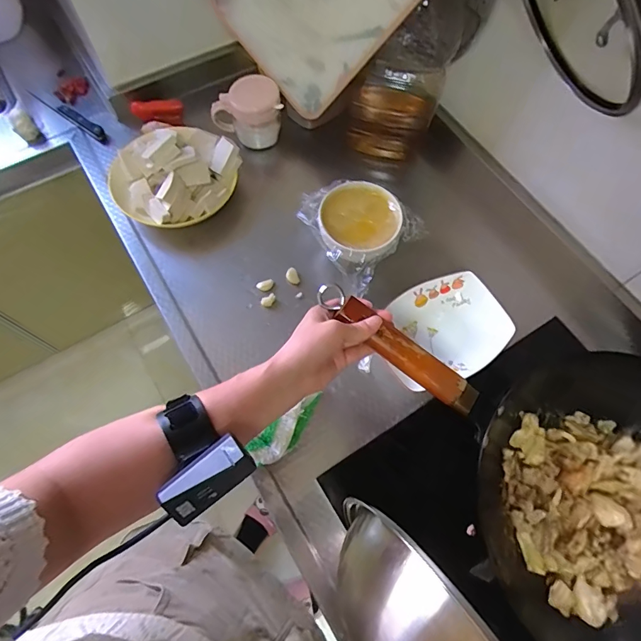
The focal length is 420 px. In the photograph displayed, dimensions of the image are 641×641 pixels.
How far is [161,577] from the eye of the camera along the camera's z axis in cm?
46.1

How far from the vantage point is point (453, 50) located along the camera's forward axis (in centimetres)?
60.0

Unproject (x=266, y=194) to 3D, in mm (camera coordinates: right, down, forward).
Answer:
(-105, -246, 823)

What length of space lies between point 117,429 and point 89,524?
68 mm

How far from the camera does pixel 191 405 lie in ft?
1.106

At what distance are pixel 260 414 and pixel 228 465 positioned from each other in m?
0.064

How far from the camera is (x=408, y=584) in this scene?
32.4cm

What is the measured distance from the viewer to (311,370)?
0.382 meters

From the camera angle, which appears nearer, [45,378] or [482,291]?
[482,291]

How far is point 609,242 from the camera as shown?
61.5 cm

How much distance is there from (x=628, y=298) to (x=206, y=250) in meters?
0.635

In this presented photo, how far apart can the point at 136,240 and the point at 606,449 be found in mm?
704

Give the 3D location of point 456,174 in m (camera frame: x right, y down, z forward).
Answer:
(0.251, -0.270, 0.782)

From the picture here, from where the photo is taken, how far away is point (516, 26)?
56.9 cm

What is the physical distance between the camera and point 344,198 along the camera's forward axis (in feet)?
2.089

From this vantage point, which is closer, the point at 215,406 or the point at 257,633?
the point at 215,406

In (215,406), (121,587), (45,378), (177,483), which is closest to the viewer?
(177,483)

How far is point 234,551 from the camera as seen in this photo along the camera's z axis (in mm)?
646

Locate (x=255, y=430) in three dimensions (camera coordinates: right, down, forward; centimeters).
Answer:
(-5.7, 9.6, 36.8)

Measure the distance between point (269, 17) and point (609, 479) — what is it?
2.476 feet

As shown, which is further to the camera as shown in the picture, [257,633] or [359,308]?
[257,633]

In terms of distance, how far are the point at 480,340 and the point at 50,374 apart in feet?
4.567

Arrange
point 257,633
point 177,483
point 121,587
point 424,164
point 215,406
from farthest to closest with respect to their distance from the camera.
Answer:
point 424,164 > point 257,633 > point 121,587 > point 215,406 > point 177,483
